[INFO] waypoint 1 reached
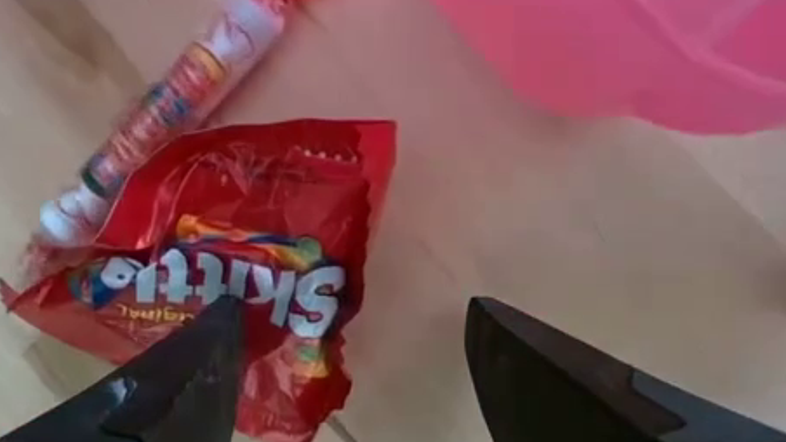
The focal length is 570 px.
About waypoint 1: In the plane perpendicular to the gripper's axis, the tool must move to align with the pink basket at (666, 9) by 5.6 cm right and 5.8 cm up.
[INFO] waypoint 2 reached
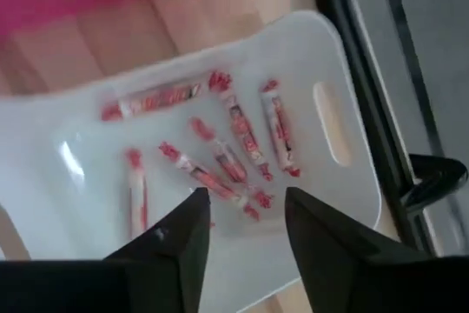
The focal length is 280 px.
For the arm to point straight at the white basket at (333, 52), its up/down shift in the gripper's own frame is 5.4 cm up.
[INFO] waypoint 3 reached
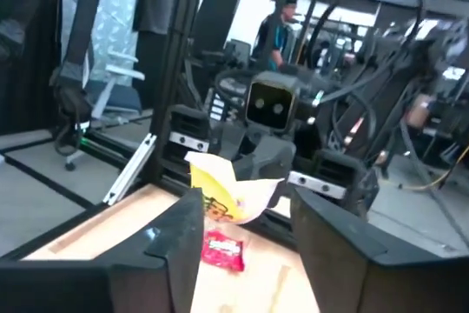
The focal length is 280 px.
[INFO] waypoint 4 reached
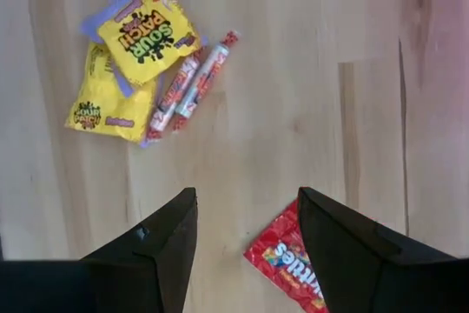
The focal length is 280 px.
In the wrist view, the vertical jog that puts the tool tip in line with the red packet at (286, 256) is 10.0 cm down.
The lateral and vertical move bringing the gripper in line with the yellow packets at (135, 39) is 8.1 cm left and 6.2 cm up.
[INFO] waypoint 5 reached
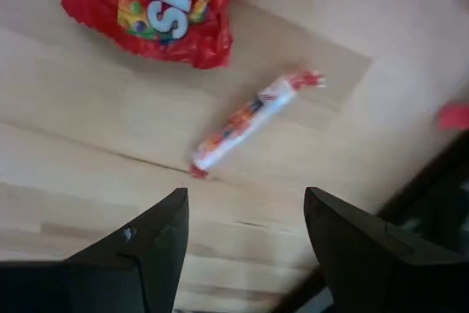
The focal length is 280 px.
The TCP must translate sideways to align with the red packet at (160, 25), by 3.6 cm left.
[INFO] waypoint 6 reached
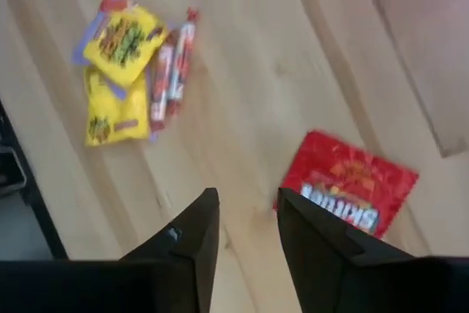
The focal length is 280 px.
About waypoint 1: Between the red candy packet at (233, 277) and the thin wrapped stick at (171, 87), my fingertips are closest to the red candy packet.
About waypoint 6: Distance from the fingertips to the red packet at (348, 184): 13.0 cm.
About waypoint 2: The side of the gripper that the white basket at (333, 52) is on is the right.
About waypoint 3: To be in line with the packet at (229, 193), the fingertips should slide 1.0 cm left.
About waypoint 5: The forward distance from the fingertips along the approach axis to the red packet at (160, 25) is 2.0 cm.
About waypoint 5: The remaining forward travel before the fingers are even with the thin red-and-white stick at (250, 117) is 4.5 cm.
